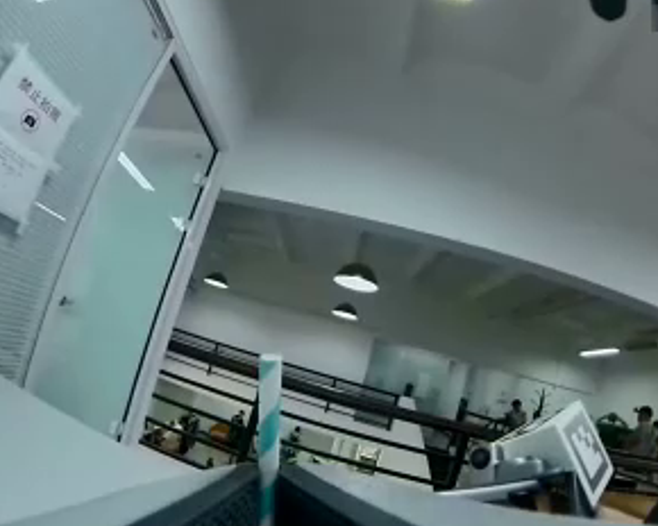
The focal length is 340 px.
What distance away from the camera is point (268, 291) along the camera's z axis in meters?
5.309

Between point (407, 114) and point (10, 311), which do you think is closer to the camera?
point (10, 311)

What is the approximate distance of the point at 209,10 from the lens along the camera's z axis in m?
1.600

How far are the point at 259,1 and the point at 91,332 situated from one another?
241.7cm

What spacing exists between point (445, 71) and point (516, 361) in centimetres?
461.5

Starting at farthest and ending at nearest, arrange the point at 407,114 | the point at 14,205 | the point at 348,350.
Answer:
the point at 348,350
the point at 407,114
the point at 14,205

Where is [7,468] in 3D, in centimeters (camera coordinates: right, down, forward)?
(-55.8, 35.8, 37.6)

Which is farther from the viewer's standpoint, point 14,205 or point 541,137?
point 541,137

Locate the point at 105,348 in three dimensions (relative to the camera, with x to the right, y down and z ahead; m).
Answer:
(-1.157, 0.432, 1.507)

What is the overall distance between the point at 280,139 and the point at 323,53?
0.910 m

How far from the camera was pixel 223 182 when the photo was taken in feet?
7.760

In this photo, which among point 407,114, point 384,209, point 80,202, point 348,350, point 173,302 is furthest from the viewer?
point 348,350

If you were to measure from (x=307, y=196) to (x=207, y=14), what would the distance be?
1.267 meters

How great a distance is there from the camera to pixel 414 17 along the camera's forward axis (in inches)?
88.05

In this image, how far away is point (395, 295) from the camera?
5.523 metres

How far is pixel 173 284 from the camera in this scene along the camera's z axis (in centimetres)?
203.8

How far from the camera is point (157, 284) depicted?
6.336ft

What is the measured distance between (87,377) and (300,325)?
12.931 feet

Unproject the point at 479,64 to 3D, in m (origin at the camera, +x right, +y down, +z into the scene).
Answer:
(1.239, -1.593, 2.563)

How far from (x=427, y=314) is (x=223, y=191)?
13.442 feet

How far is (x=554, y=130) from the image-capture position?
2599mm

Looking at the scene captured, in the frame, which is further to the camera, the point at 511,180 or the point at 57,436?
the point at 511,180

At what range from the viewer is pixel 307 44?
8.563 ft
